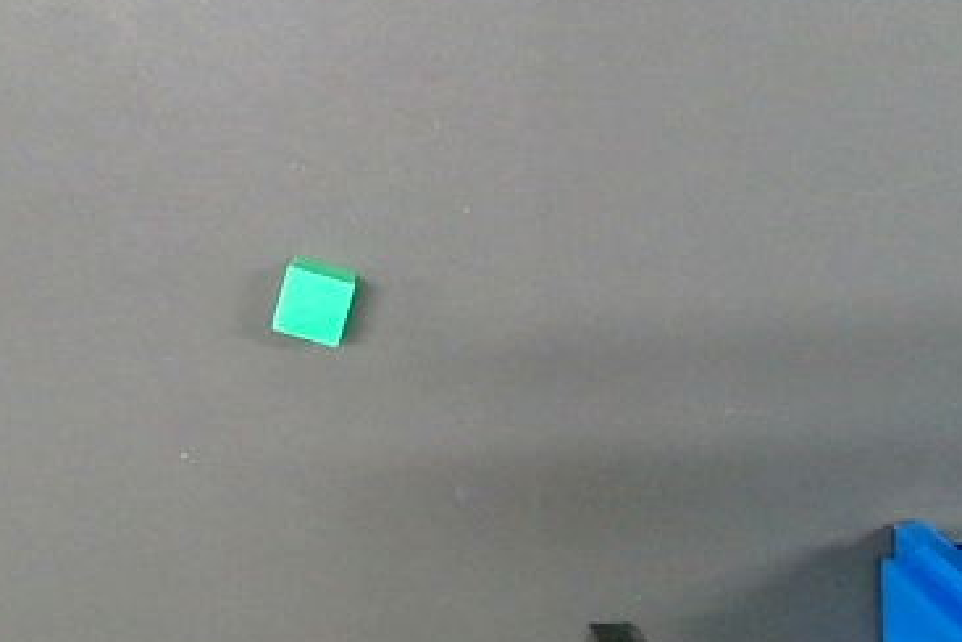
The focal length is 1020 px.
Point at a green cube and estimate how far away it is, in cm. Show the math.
Position in the image: (314, 303)
Endpoints: (304, 337), (325, 263)
Size in pixels = sqrt((325 - 304)**2 + (337 - 263)**2) = 77 px
Physical size ~ 4.0 cm
Depth = focal length * physical size / size in pixels = 1020 * 4.0 / 77 = 53.0 cm
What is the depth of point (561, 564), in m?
0.594
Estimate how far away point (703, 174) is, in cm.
54.3
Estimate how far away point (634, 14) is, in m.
0.526
